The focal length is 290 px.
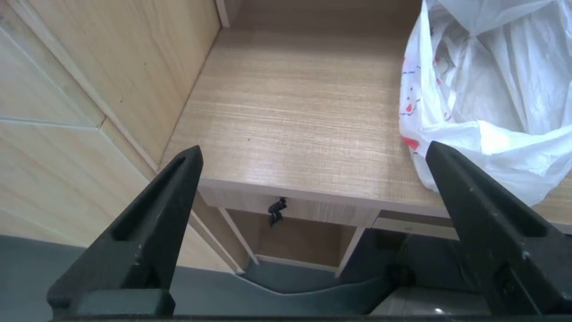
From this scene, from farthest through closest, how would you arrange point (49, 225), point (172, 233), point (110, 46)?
1. point (49, 225)
2. point (110, 46)
3. point (172, 233)

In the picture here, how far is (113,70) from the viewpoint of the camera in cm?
28.5

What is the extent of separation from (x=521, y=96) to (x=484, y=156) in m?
0.19

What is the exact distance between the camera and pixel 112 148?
315 millimetres

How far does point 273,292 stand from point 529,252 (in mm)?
919

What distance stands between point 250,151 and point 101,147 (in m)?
0.17

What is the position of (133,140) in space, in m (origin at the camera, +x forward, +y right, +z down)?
(0.332, -0.171, -0.027)

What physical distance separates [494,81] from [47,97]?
0.52 meters

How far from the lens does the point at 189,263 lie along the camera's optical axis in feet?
2.73

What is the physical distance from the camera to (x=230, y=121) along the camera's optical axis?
417 mm

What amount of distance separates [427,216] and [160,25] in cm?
42.7

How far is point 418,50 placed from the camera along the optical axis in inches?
13.14

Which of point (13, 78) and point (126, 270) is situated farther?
point (13, 78)

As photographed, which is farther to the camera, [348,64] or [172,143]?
[348,64]

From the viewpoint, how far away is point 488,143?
235 mm

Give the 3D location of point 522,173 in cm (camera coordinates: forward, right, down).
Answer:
(24.2, 19.9, 0.8)

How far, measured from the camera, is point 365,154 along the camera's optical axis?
37.9cm

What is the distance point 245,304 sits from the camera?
893mm

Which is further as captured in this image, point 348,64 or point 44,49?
point 348,64

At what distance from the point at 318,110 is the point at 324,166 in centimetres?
9.2

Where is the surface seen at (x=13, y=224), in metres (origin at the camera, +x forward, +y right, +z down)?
(0.706, -0.655, 0.143)

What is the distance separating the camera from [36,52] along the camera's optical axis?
8.61 inches

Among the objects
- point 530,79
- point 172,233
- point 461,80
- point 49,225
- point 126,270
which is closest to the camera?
point 126,270
